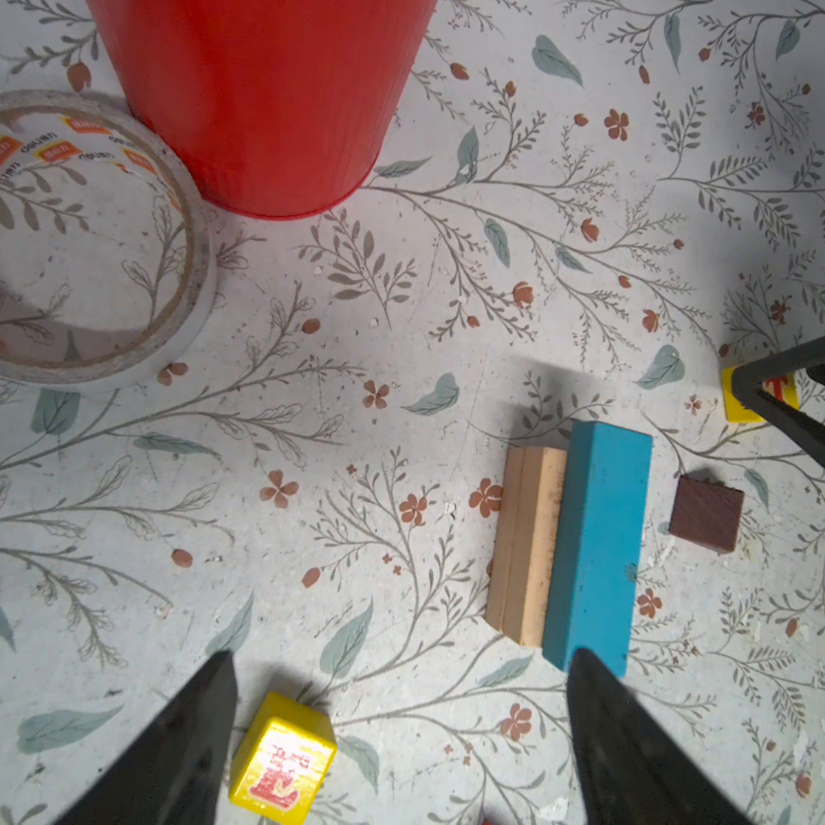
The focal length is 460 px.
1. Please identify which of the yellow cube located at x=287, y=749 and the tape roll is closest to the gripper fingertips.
yellow cube
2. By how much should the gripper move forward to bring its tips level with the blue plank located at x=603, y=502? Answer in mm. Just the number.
85
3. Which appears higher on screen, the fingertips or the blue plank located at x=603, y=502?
the blue plank located at x=603, y=502
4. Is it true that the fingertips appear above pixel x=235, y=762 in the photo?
yes
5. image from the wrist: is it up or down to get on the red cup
up
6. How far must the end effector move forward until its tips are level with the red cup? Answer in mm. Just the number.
86
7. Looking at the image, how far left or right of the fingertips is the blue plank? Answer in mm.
82 to the right
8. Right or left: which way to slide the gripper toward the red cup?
left
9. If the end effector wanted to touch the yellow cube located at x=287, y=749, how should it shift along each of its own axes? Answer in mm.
39 to the left, then 86 down, then 37 forward
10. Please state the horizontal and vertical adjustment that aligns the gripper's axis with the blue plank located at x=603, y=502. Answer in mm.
82 to the right, then 23 down
